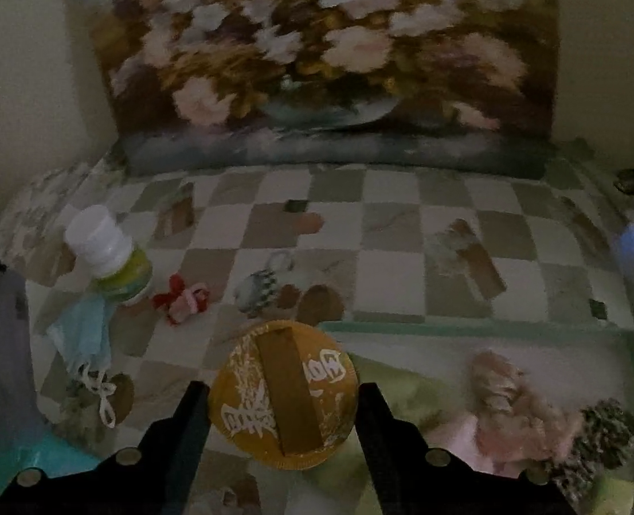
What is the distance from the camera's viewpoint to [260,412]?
0.103 m

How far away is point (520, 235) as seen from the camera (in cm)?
33.3

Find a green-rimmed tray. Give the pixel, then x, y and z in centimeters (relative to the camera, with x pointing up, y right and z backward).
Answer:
(472, 332), at (-5.7, 12.5, -25.8)

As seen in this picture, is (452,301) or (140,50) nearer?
(452,301)

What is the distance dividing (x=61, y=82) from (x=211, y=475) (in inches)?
26.47

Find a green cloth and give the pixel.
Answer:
[393, 398]

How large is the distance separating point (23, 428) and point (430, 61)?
1.529 ft

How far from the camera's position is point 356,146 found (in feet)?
1.391

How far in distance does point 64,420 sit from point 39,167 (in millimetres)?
648

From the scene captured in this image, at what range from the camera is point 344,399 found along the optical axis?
110mm

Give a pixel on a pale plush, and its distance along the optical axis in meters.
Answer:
[508, 403], 0.202 meters

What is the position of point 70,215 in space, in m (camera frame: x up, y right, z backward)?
(0.073, -0.361, -0.430)

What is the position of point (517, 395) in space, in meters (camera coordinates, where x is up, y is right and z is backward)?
(-0.092, 0.146, -0.208)

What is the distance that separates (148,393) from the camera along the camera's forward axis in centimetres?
26.8

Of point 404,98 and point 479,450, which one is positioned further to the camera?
point 404,98

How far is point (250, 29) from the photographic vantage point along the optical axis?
34.9cm

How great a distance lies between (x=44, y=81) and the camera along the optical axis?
1.496 feet

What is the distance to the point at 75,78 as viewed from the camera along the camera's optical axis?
460 millimetres

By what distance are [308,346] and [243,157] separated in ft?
1.282
